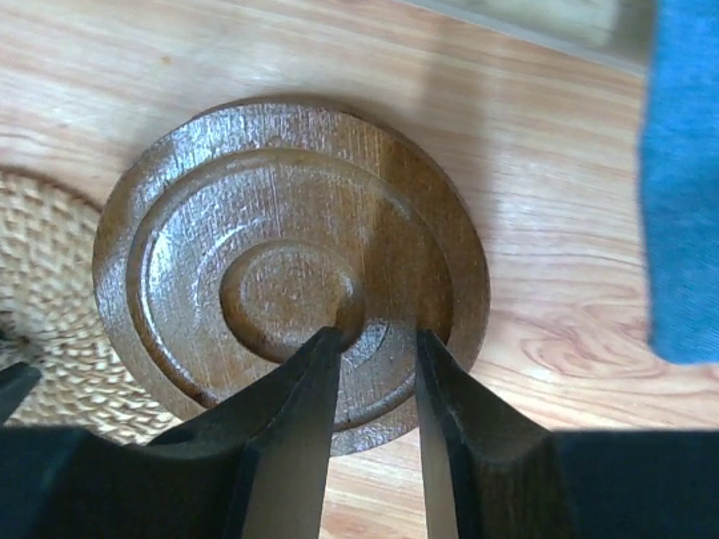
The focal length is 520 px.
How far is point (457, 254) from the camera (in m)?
0.138
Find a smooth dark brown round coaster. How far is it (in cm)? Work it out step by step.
Pixel: (276, 220)
Opposite edges: (100, 222), (487, 316)
Span in pixels = sqrt((487 - 100)**2 + (316 - 222)**2) = 398 px
Physical span ~ 10.7 cm
Depth = focal length * physical span / span in pixels = 520 * 10.7 / 398 = 14.0 cm
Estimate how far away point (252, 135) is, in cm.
12.7
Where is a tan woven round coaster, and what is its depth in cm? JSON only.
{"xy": [36, 229], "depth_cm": 15.4}
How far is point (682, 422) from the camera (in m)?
0.169
